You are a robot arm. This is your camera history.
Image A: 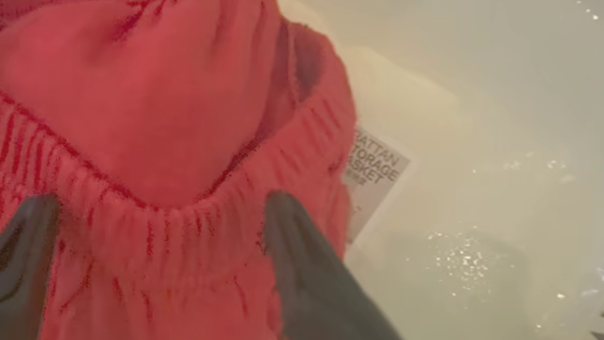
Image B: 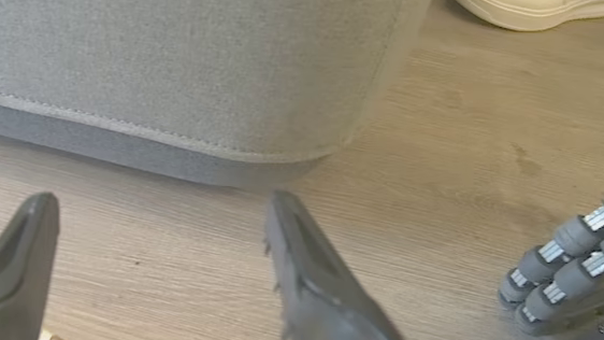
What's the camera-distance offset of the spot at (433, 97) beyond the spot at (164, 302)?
Roughly 24.0 centimeters farther from the camera.
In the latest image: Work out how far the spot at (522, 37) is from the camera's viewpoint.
That's 76.2 centimeters.
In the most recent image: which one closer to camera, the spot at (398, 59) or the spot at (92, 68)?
The spot at (92, 68) sits closer.
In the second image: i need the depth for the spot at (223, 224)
About 46.1 centimeters from the camera.
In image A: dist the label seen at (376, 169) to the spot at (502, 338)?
Straight line: 6.6 centimeters.
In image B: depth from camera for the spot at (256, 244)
Estimated at 45.8 centimeters.
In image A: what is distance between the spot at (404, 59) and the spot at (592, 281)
Looks like 8.8 centimeters.
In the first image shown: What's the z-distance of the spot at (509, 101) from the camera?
Depth: 17.7 centimeters.
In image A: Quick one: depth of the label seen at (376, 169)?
Its depth is about 17.2 centimeters.
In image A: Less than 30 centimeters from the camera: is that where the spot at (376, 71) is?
Yes
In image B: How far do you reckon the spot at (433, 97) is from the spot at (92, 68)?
About 43.5 centimeters.
